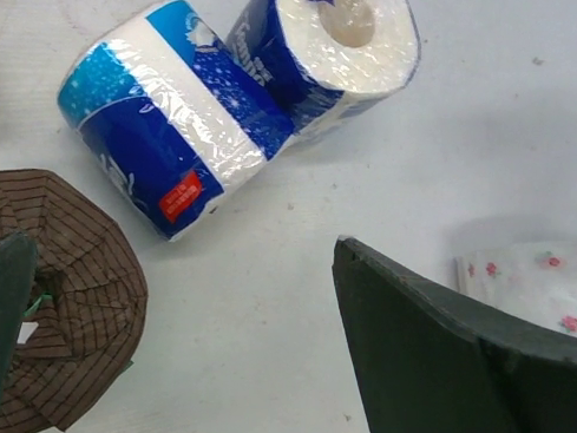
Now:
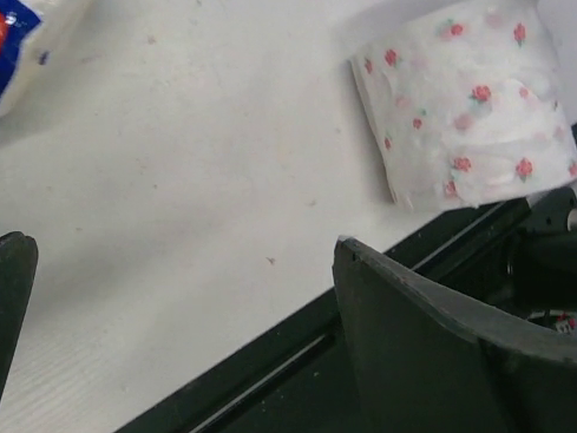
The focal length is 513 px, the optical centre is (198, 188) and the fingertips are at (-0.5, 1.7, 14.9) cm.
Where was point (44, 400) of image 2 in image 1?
out of view
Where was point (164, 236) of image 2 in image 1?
[261, 367]
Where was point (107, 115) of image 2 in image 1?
[242, 256]
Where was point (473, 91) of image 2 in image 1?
[563, 320]
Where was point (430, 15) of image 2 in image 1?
[532, 244]
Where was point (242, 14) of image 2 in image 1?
[368, 202]
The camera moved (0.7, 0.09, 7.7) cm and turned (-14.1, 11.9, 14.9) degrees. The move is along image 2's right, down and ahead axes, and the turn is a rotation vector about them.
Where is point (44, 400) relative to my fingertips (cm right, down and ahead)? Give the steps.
Match in image 1: out of view, so can't triangulate
Depth by eye ~ 26.3 cm
Right of the camera ~ -8.0 cm
Down from the camera ~ 11.0 cm
From the fingertips = (right, down, depth) - fingertips = (-8.0, 11.0, 26.3) - (-0.5, 1.7, 14.9) = (-7.5, 9.3, 11.4) cm
Between the fingers? no
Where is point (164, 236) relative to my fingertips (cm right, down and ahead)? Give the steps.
Match in image 1: (261, 367)
Lens distortion: small, but the point shifts too little to triangulate reliably
Depth by eye ~ 30.0 cm
Right of the camera = (x - centre x) * depth / focal length = (164 - 198) * 30.0 / 513 = -2.0 cm
Down from the camera = (y - centre y) * depth / focal length = (236 - 188) * 30.0 / 513 = 2.8 cm
From the fingertips = (right, down, depth) - fingertips = (-2.0, 2.8, 30.0) - (-0.5, 1.7, 14.9) = (-1.5, 1.1, 15.1) cm
Between the fingers? no
